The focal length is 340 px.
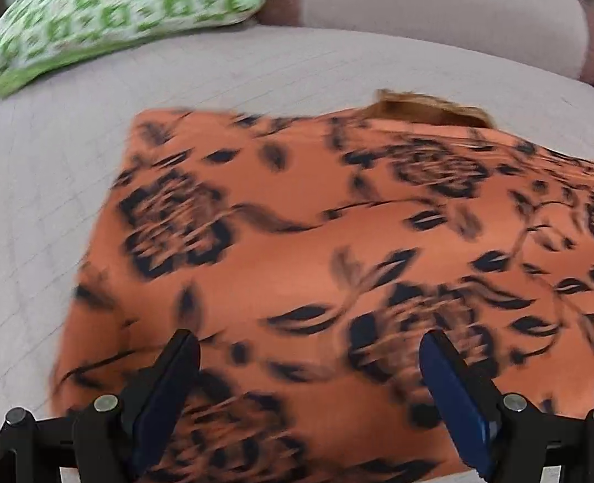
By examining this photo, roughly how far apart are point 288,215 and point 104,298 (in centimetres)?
10.9

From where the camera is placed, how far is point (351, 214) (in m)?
0.190

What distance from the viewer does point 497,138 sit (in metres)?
0.256

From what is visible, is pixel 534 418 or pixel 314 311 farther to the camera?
pixel 314 311

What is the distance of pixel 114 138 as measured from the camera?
27.9 cm

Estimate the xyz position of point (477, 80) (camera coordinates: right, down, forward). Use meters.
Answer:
(0.234, -0.210, 0.364)

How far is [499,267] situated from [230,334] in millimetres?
149

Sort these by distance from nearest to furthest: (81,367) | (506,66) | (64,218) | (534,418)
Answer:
1. (534,418)
2. (81,367)
3. (64,218)
4. (506,66)

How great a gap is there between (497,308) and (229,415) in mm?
139

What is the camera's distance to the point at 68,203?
0.225 metres

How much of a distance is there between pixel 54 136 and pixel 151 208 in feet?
0.761

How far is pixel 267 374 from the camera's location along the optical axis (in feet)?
0.448

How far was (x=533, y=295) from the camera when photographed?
15.4 centimetres

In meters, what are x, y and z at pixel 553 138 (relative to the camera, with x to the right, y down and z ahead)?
(0.278, -0.112, 0.281)

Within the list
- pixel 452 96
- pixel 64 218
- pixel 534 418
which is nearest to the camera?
pixel 534 418

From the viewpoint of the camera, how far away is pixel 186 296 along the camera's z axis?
15.9cm

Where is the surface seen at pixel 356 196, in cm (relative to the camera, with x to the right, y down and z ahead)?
(3.5, -2.7, 19.9)

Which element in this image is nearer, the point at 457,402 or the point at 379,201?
the point at 457,402

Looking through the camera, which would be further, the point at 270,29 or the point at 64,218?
the point at 270,29

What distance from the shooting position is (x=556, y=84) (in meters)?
0.403

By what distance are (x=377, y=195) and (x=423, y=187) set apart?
0.033m

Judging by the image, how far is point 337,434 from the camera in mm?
119

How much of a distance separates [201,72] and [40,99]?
0.284 m
